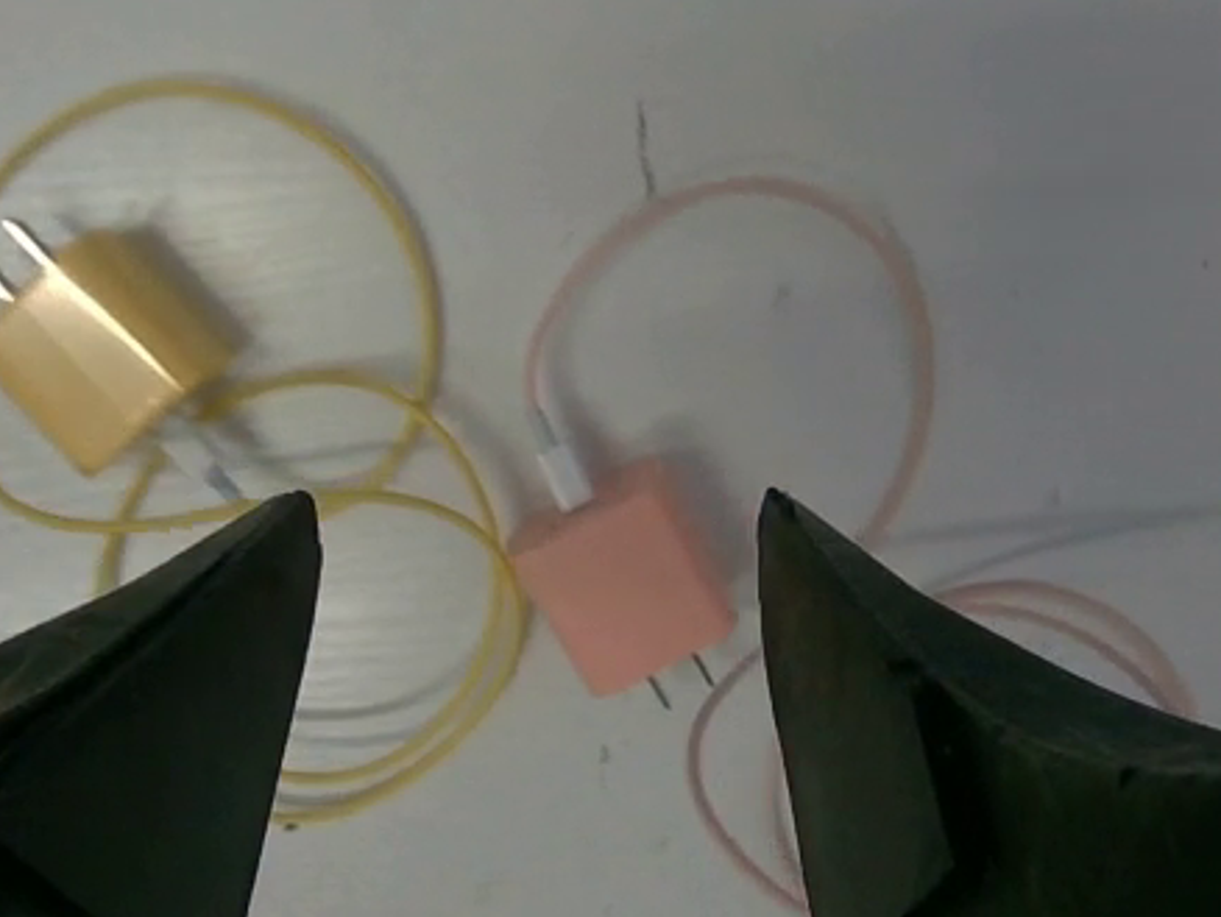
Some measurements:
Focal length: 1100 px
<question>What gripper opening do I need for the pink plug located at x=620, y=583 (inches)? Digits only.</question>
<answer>1.7</answer>
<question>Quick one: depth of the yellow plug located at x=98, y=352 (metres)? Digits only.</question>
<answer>0.247</answer>
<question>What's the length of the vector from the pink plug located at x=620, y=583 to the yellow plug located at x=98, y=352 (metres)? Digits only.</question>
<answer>0.131</answer>
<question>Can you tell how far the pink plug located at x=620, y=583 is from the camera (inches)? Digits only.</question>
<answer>10.2</answer>
